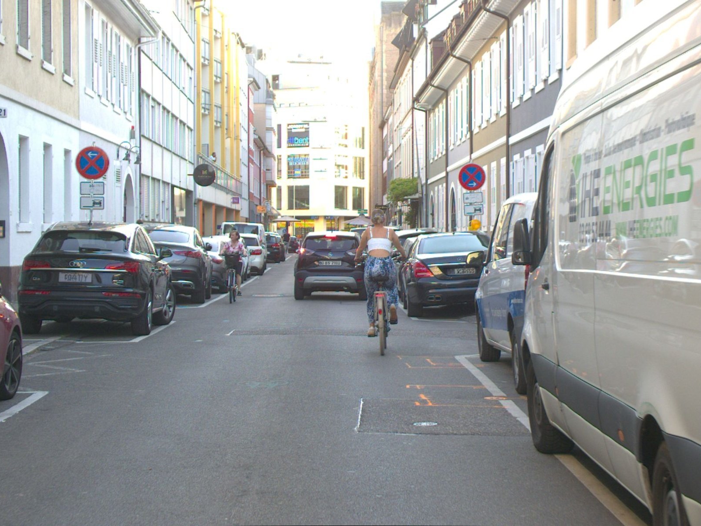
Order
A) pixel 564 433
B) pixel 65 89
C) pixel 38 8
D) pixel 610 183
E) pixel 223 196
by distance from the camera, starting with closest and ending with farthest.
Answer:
1. pixel 610 183
2. pixel 564 433
3. pixel 38 8
4. pixel 65 89
5. pixel 223 196

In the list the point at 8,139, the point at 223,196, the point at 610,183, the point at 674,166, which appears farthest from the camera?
the point at 223,196

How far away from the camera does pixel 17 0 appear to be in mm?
28950

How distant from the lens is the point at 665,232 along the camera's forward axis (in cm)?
589

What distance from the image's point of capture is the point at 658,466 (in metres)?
6.29

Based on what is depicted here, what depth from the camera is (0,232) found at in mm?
28813

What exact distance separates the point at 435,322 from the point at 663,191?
66.2 feet

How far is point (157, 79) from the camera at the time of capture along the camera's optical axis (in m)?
50.1

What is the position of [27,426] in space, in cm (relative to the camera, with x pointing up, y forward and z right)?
(-128, 1181, -254)

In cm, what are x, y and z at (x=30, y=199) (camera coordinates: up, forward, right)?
(126, 3018, -644)

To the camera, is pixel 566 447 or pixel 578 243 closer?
pixel 578 243

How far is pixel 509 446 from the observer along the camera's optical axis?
10782 millimetres

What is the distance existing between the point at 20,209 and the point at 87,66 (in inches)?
340

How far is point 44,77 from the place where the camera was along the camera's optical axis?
31.5 metres

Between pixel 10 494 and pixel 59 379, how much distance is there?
21.8ft

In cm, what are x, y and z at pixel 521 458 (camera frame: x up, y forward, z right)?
(-132, 1022, 116)

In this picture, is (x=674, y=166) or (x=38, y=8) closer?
(x=674, y=166)

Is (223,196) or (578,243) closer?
(578,243)

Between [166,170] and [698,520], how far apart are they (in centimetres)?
4864

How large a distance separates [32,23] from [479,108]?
2807 centimetres

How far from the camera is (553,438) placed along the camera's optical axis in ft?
33.1

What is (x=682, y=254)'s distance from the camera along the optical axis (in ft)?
18.2

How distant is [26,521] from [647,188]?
377 cm
